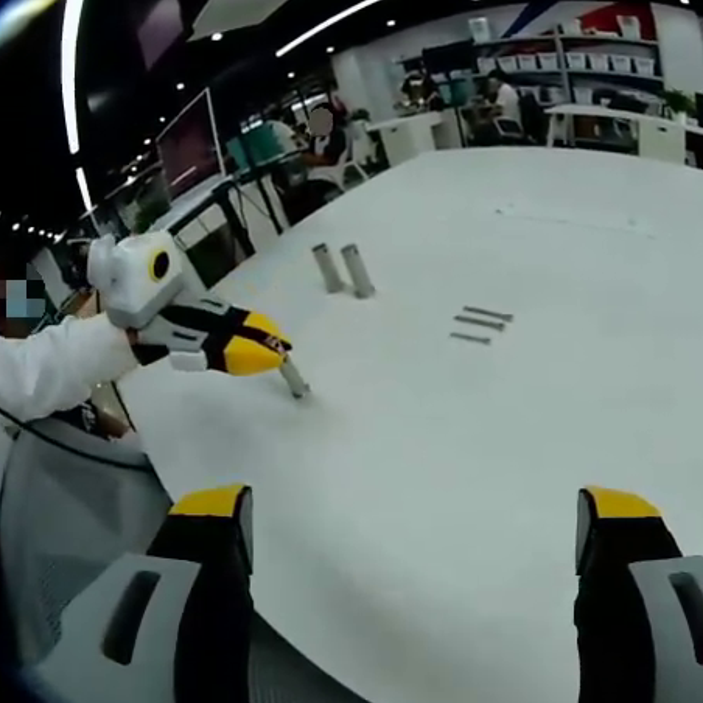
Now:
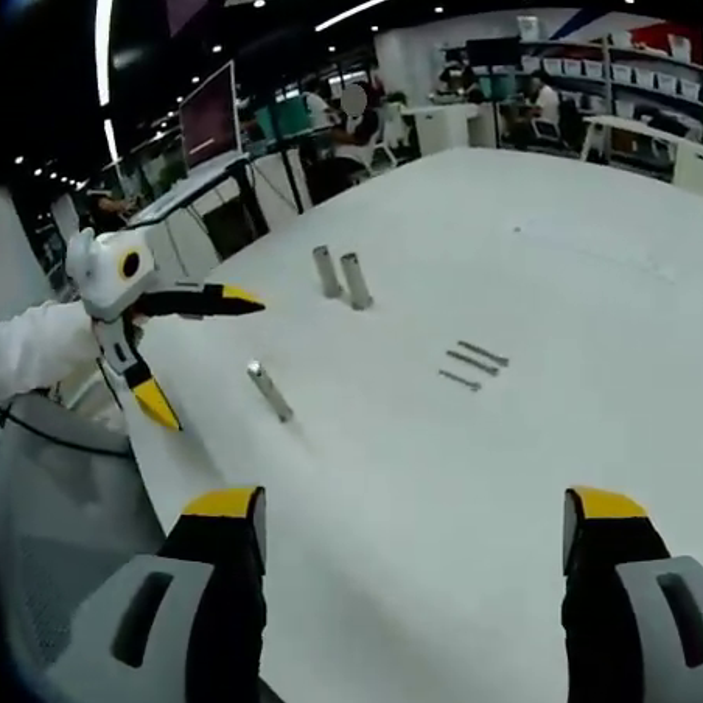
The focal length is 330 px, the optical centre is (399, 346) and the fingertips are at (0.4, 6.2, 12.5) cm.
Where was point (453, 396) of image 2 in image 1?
[466, 353]
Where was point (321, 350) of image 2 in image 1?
[332, 335]
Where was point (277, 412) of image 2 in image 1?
[292, 391]
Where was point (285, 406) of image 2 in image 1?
[301, 383]
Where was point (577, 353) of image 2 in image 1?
[573, 304]
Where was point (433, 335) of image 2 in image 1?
[437, 307]
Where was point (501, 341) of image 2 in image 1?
[503, 302]
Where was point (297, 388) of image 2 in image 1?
[313, 366]
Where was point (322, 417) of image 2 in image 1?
[340, 389]
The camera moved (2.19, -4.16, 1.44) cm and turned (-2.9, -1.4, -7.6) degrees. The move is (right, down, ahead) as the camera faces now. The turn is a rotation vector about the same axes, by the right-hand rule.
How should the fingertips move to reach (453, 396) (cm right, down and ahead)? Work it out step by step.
In image 1: (466, 353)
Lens distortion: small
Without the rotation = (466, 353) rotated by (2.9, 1.4, 7.6) degrees = (474, 346)
Shift in y = 346 - 396 = -50 px
Pixels from centre = 346 - 346 = 0 px
Depth = (focal length * move down - pixels from centre * move ahead) / shift = (330 * (-4.16) - 0 * 1.44) / (-50) = (-1372.8 - 0) / (-50) = -1372.8 / (-50) = 27.5 cm
Right of the camera = (x - centre x) * depth / focal length = (453 - 399) * 27.5 / 330 = 4.5 cm
Down from the camera = (y - centre y) * depth / focal length = (396 - 346) * 27.5 / 330 = 4.2 cm
Offset = (right, down, depth) - fingertips = (4.5, 4.2, 27.5) - (0.4, 6.2, 12.5) = (4.1, -2.0, 15.0) cm
Between the fingers? no
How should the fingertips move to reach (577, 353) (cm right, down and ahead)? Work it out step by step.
In image 1: (573, 304)
Lens distortion: too large to triangulate
Depth ≈ 27.6 cm
Right of the camera ≈ 16.6 cm
Down from the camera ≈ 0.7 cm
Offset = (right, down, depth) - fingertips = (16.6, 0.7, 27.6) - (0.4, 6.2, 12.5) = (16.2, -5.5, 15.1) cm
Between the fingers? no
